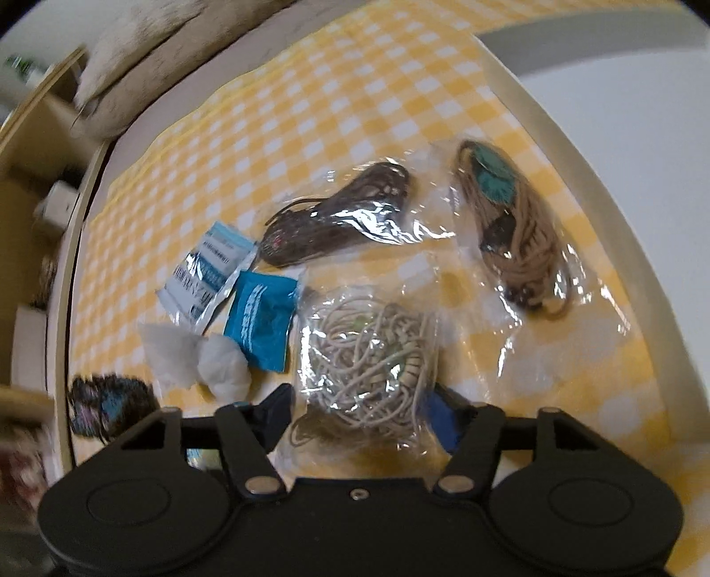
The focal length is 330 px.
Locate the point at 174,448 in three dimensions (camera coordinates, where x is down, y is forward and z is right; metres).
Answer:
(0.032, 0.062, -0.044)

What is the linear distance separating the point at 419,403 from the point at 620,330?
0.359 feet

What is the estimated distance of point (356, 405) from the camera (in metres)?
0.123

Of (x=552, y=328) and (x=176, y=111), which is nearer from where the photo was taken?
(x=552, y=328)

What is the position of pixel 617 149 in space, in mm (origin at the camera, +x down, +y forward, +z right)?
(-101, 143, 159)

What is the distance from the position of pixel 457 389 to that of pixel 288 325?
0.118 metres

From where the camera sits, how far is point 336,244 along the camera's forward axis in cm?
21.4

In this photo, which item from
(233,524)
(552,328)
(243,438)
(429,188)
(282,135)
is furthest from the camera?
(282,135)

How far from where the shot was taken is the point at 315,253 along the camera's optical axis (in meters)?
0.222

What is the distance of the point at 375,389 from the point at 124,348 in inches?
12.40

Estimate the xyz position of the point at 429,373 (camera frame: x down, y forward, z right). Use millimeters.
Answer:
(26, 129, 26)

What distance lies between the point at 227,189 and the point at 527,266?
0.923ft

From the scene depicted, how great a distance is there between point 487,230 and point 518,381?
8.1 cm

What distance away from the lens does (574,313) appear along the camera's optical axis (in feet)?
0.465

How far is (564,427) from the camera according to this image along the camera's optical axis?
0.074 meters

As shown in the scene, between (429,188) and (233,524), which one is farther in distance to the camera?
(429,188)

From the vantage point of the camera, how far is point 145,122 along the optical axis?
0.510 m

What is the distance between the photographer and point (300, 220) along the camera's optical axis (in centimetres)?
22.6

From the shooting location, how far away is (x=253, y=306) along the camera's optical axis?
0.709 ft

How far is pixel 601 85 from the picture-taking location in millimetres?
152

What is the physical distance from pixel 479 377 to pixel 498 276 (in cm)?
5.2

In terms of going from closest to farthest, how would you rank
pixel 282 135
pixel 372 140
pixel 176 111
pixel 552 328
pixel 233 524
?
pixel 233 524, pixel 552 328, pixel 372 140, pixel 282 135, pixel 176 111
